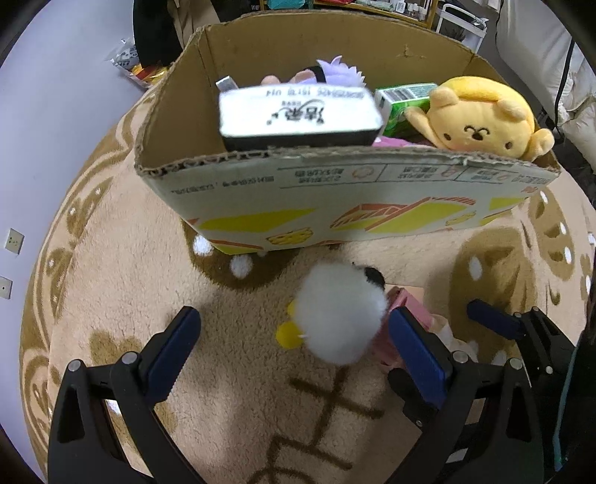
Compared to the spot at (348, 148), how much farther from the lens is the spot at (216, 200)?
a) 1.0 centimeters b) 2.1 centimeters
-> b
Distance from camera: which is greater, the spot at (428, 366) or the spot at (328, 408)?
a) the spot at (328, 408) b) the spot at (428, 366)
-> a
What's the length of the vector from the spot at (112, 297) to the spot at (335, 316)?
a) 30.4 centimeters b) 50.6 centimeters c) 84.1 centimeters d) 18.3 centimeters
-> d
